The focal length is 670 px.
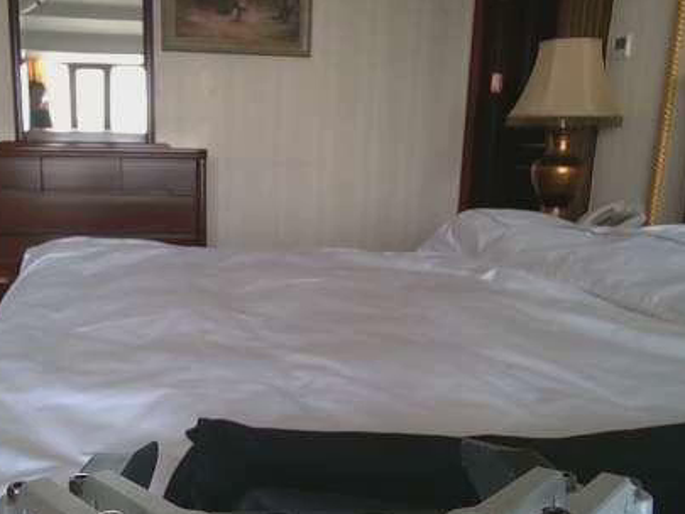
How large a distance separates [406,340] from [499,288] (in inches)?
17.78

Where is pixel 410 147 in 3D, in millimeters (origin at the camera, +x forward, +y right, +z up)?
(3977, 384, 625)

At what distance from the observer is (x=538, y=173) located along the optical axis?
282.2cm

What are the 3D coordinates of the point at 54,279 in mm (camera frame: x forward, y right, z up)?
(1257, -561, -44)

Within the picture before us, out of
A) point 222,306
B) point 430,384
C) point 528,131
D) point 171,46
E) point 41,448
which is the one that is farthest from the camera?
point 528,131

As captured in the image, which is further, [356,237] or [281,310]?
[356,237]

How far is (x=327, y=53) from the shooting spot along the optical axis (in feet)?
12.304

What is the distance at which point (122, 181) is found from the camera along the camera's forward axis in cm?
306.1

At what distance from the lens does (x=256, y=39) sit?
11.849ft

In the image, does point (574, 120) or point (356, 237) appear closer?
point (574, 120)

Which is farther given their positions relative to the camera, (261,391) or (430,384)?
(430,384)

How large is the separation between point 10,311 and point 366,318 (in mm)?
562

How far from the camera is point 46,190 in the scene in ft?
9.705

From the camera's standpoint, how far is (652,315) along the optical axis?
1.185 m

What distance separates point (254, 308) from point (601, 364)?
49.9 centimetres

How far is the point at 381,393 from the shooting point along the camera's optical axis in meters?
0.731

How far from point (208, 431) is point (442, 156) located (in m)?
3.688

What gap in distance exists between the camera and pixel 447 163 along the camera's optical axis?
4.062m

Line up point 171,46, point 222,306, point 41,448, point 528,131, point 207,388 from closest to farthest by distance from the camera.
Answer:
point 41,448, point 207,388, point 222,306, point 171,46, point 528,131

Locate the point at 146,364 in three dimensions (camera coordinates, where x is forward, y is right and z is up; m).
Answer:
(0.737, -0.223, -0.122)

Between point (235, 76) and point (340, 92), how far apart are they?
23.34 inches

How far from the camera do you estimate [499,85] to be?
3887 mm

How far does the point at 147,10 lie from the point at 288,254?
2.311 metres
